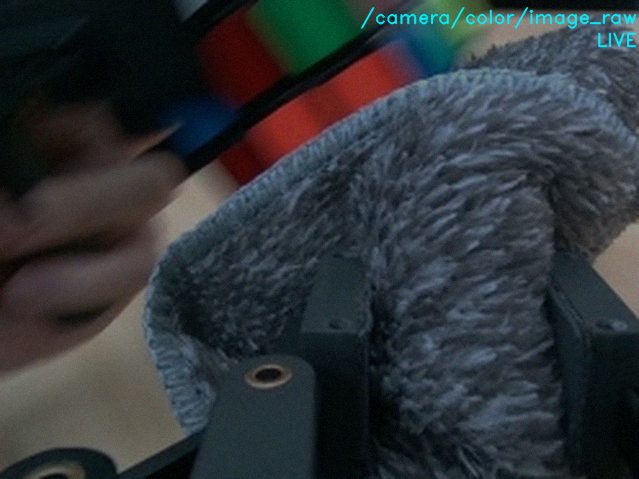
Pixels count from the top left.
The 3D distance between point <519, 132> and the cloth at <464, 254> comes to 0.021 m.
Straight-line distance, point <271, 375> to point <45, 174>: 0.147 m.
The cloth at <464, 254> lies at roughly 0.084 m from the camera.
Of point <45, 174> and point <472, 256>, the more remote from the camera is point <45, 174>.
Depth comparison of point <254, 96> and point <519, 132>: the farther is point <254, 96>.
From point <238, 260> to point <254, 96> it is 0.038 m.
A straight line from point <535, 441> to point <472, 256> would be 0.028 m long.
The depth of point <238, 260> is 0.106 m.
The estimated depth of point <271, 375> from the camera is 0.073 m.
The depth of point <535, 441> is 0.075 m.
